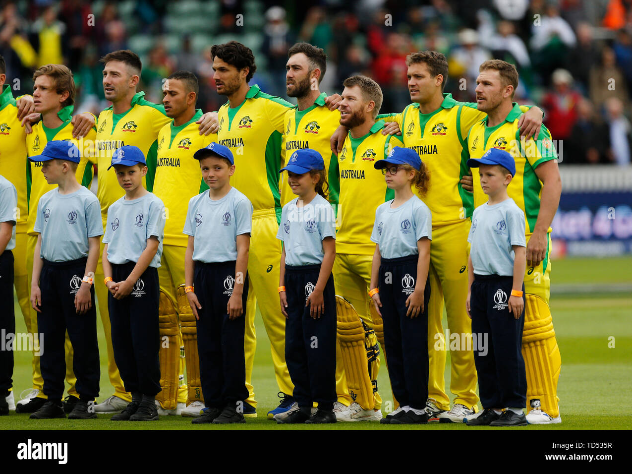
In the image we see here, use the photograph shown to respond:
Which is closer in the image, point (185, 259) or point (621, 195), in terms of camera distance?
point (185, 259)

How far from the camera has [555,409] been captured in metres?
7.02

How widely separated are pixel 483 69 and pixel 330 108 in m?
1.36

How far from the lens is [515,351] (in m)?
6.67

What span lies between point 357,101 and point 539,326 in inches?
89.8

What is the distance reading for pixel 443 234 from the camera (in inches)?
291

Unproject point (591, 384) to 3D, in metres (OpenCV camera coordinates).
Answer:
(2.70, 1.45, 9.21)

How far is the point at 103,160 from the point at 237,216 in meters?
1.69

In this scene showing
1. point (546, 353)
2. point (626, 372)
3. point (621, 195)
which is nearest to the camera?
point (546, 353)

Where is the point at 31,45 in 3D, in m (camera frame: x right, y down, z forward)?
(-6.58, -4.44, 21.77)

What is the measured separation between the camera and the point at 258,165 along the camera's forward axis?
8015mm

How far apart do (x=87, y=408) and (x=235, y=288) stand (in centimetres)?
157

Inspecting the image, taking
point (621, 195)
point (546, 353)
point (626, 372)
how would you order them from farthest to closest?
point (621, 195), point (626, 372), point (546, 353)

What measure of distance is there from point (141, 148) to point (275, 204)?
51.9 inches

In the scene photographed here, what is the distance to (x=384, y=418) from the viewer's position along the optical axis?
7.10m

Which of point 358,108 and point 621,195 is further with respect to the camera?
point 621,195

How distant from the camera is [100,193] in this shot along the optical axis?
27.2ft

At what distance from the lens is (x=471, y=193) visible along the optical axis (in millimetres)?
7525

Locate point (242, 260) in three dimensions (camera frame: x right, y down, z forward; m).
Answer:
(-0.56, 0.18, 7.10)

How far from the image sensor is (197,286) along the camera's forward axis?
7.17 meters

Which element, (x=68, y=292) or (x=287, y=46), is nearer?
(x=68, y=292)

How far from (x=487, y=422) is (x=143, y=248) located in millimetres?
2924

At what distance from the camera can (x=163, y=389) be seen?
7924 mm
